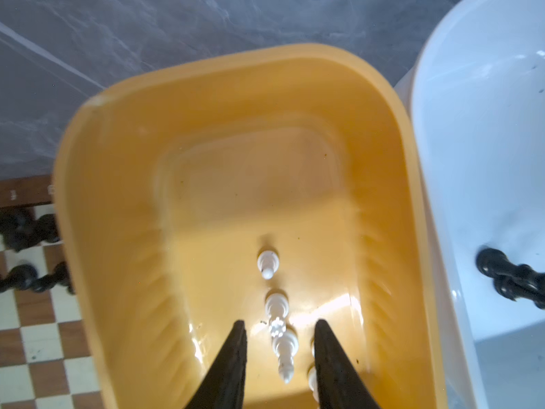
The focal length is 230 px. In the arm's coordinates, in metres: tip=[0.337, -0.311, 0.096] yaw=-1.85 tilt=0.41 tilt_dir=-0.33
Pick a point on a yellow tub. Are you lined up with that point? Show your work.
Yellow tub: at (73, 214)
Going straight down, the gripper lands at: (277, 272)
Error right in the picture ~ -0.094 m
Error up in the picture ~ 0.045 m
Picture right, in the arm's axes = (cos(yaw), sin(yaw)) = (cos(-1.85), sin(-1.85)) = (-0.276, -0.961)
Picture up, in the arm's axes = (-sin(yaw), cos(yaw)) = (0.961, -0.276)
Move = error right * picture right + error up * picture up = -0.094 * (-0.276, -0.961) + 0.045 * (0.961, -0.276) = (0.069, 0.078) m
Target = tip + move = (0.337, -0.311) + (0.069, 0.078) = (0.406, -0.233) m
Distance to move = sqrt(0.069**2 + 0.078**2) = 0.104 m
Lined up (within 0.02 m)? 0.104 >= 0.02, so no
